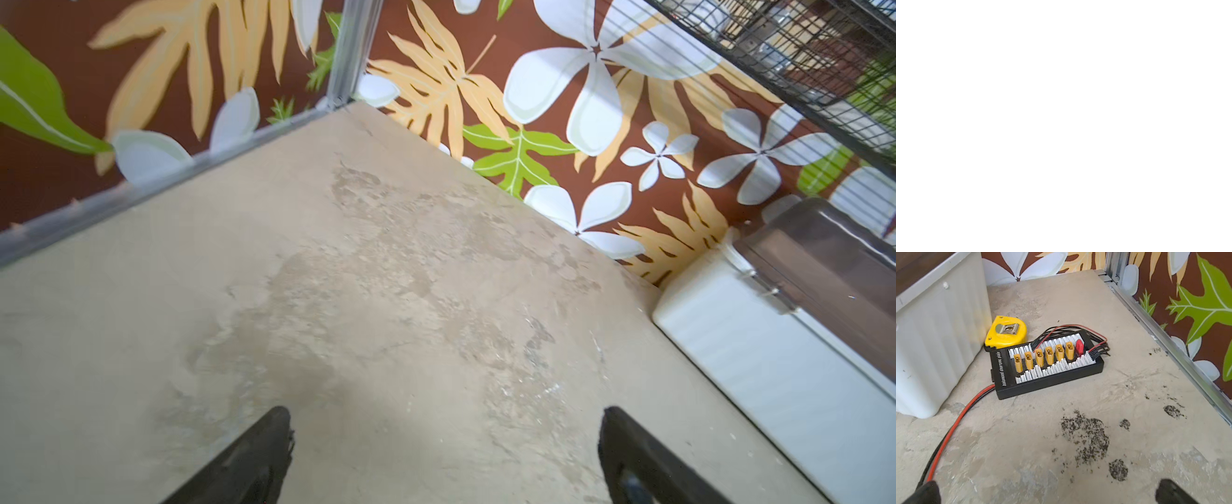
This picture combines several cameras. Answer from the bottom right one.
> How big is the gap between the gripper tips and the black charging board near column 1046, row 367?
1) 187 millimeters
2) 60 millimeters
3) 106 millimeters
1
> From the wrist camera, does the yellow tape measure near column 1005, row 332 show up left or right of the gripper?
1) left
2) right
1
> How much more must the gripper move forward for its fingers to be level with the yellow tape measure near column 1005, row 332?
1) 236 millimeters
2) 115 millimeters
1
